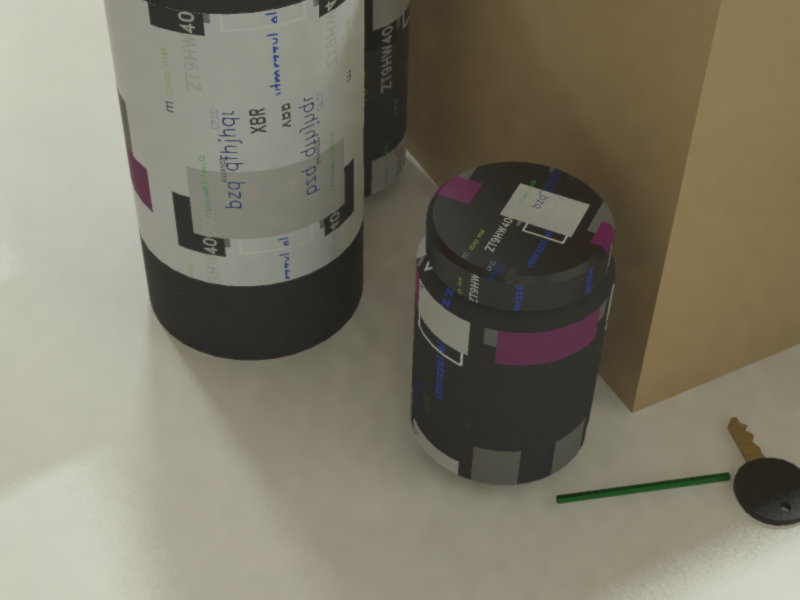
> From this vantage point, how far off is the point at [519, 45], in millimeters? Just the number.
487
> How far off is the key near [765, 482] from whoever took this picture, in millimeters? Just the number.
472
> Compute the norm of the vector from the jar near [510, 320] to the key near [765, 482]. In millimeters, please. Just the number.
128
> How far off is the point at [519, 45] from the point at [459, 334], in millimeters? Just the number.
126
